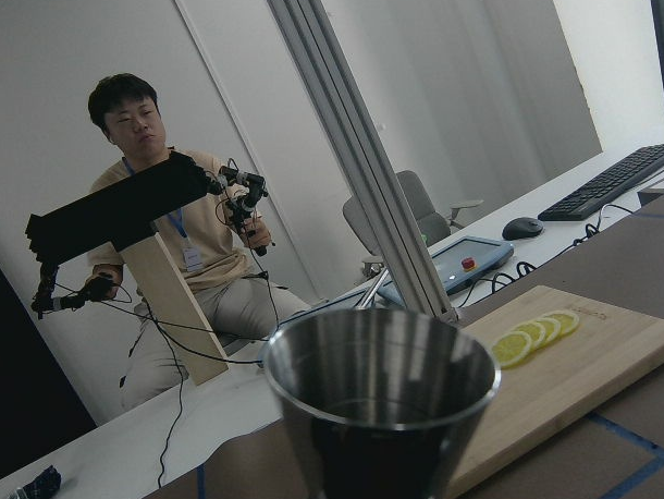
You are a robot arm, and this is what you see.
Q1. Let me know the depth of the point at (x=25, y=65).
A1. 87.7 inches

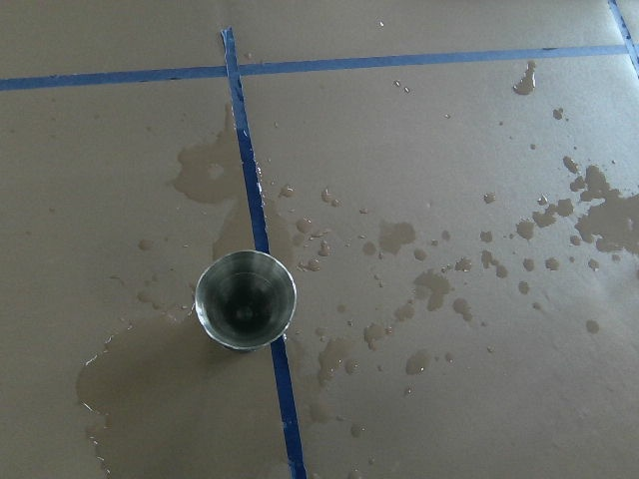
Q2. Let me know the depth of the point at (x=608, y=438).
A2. 14.0 inches

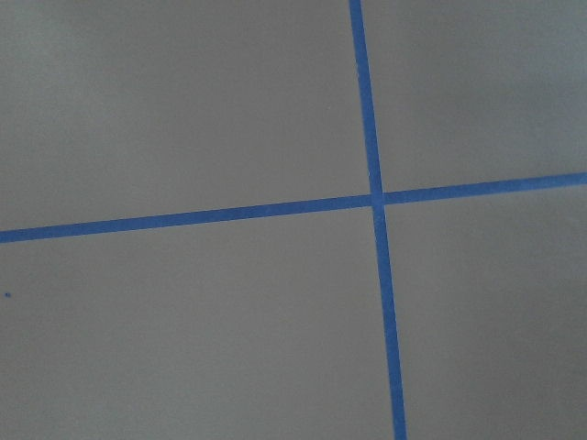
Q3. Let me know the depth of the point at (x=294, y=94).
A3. 13.9 inches

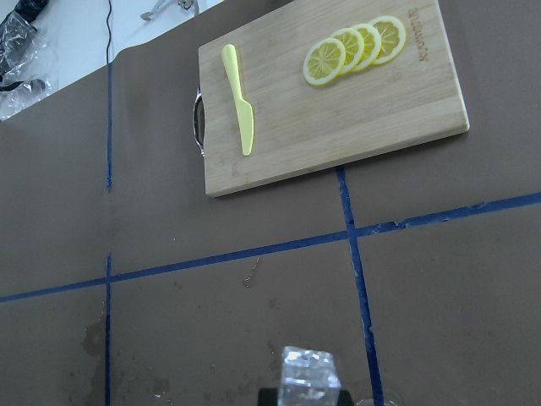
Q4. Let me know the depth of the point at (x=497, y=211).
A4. 14.9 inches

